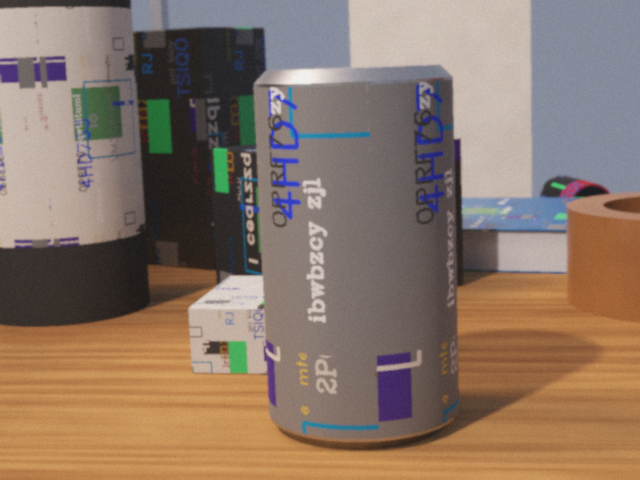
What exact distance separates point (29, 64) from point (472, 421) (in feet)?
0.92

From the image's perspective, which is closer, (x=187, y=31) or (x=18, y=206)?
(x=18, y=206)

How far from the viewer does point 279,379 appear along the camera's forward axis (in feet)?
1.19

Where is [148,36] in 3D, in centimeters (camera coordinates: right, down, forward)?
(-10.6, -12.5, 67.3)

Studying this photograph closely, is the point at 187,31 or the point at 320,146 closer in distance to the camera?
the point at 320,146

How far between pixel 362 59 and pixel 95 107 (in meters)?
1.17

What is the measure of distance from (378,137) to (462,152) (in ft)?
4.46

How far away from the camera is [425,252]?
34.6 cm

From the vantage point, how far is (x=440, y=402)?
14.11 inches

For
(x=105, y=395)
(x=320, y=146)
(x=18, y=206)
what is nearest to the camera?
(x=320, y=146)

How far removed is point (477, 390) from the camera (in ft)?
1.35

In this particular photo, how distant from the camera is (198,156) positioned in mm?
666

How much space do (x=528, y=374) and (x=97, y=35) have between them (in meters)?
0.27

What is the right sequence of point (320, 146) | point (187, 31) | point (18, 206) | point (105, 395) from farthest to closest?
1. point (187, 31)
2. point (18, 206)
3. point (105, 395)
4. point (320, 146)

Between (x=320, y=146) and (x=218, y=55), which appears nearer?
(x=320, y=146)

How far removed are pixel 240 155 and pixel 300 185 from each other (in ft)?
0.70

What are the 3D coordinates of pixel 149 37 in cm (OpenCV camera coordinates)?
(-10.5, -12.5, 67.3)

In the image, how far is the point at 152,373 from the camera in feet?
1.48

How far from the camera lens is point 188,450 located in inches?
14.15

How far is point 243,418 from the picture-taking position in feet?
1.28

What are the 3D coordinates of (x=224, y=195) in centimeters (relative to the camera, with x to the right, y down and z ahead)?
(-5.0, -2.3, 56.9)

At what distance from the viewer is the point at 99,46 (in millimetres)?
535
